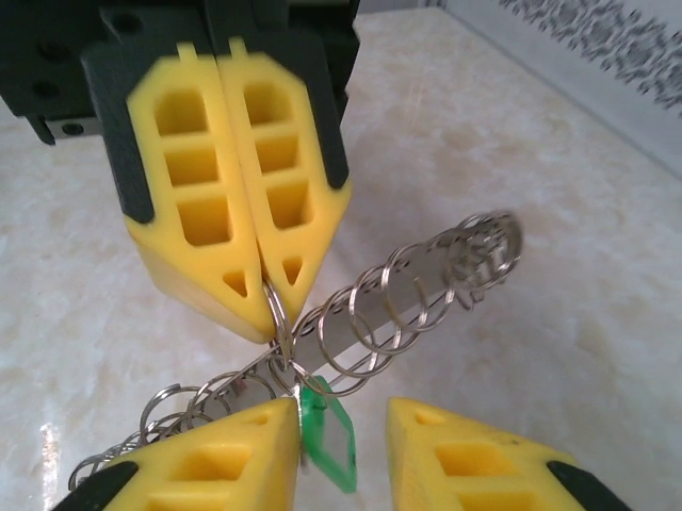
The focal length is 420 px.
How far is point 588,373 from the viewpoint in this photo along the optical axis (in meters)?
0.302

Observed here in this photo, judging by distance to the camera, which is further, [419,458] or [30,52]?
[30,52]

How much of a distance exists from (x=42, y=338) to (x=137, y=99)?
272mm

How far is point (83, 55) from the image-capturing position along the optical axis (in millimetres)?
86

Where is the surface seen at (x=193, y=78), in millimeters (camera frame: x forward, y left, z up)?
(90, 32, 39)

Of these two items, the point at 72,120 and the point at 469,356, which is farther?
the point at 469,356

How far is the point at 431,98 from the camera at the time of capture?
0.527 m

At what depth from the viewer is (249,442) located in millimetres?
70

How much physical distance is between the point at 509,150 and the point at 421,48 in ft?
0.832

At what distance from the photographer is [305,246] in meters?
0.097

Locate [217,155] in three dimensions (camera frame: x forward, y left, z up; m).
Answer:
(0.091, 0.027, 0.023)

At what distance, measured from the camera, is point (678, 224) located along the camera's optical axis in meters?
0.412

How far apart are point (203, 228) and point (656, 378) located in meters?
0.347

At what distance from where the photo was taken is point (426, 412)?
0.081 m

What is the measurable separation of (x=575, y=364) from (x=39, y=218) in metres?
0.446

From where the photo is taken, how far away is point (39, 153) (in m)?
0.406

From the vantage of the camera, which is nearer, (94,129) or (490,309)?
(94,129)
